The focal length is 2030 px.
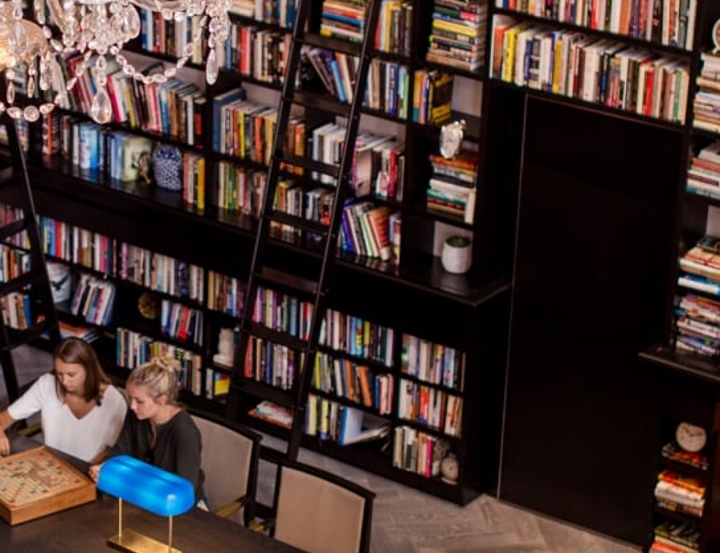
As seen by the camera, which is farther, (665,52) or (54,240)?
(54,240)

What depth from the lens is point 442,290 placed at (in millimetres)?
9258

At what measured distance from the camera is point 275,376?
10132 millimetres

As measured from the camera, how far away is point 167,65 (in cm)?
1005

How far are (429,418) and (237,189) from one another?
1469 millimetres

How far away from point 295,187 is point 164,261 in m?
0.97

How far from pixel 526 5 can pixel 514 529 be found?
8.12 ft

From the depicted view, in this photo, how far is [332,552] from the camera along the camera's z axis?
817 cm

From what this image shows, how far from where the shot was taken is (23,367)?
1070 centimetres

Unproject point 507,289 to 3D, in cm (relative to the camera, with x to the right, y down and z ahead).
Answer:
(68, 6, 938)

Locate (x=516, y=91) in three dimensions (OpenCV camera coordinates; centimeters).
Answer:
(69, -82, 900)

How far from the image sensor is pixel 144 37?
10.0 metres

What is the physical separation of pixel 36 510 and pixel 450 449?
246 cm

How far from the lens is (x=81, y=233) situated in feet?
34.5

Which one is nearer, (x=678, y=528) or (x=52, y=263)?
(x=678, y=528)

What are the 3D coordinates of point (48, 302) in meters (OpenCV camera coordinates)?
(-1.60, 0.13, 10.34)

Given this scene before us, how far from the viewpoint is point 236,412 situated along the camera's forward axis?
9.68 metres

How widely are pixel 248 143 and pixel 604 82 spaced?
1.97m

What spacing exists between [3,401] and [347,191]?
7.10 ft

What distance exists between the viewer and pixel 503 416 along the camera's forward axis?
9680 millimetres
